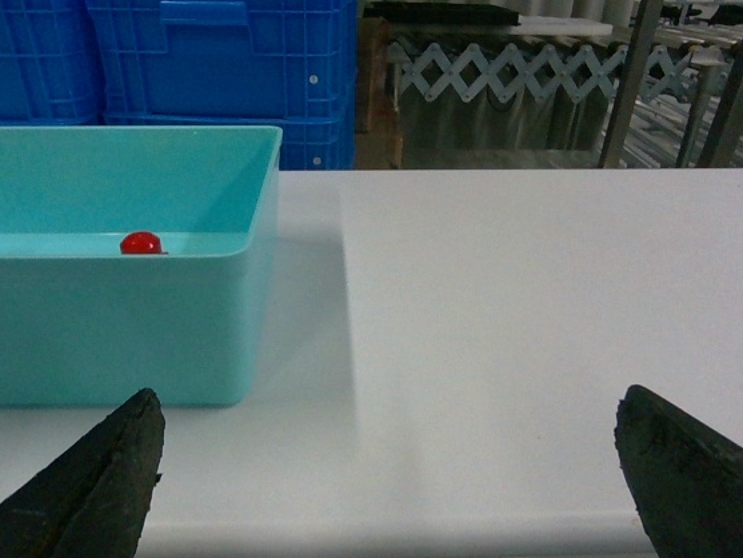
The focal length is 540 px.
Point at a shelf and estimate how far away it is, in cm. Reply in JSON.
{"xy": [646, 38], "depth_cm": 127.2}
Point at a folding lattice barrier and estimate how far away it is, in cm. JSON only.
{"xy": [512, 72], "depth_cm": 158.6}
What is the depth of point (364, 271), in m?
0.444
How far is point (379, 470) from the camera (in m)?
0.273
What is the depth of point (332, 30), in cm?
63.4
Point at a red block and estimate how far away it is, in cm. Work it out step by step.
Position in the image: (140, 243)
Edges: (120, 242), (160, 242)
Size in pixels = 160 − 120 = 40 px
Actual size ≈ 2.6 cm
Distance from the camera = focal length × actual size ÷ size in pixels = 540 × 2.6 ÷ 40 = 35.1 cm
